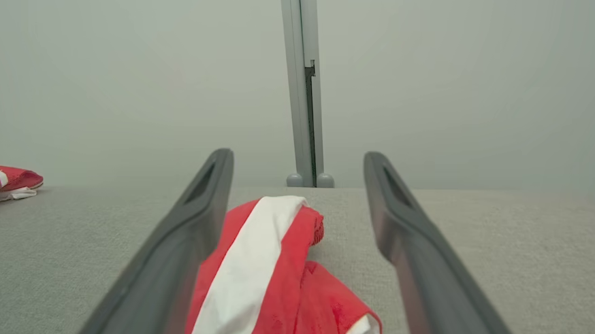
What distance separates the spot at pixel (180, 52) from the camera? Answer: Around 691 mm.
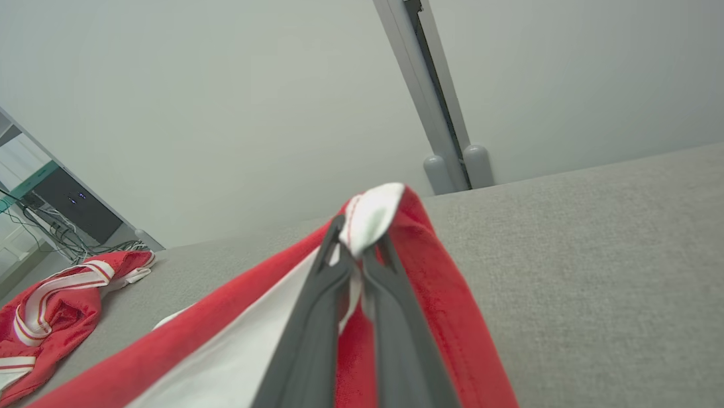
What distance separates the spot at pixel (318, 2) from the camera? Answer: Around 442 mm.
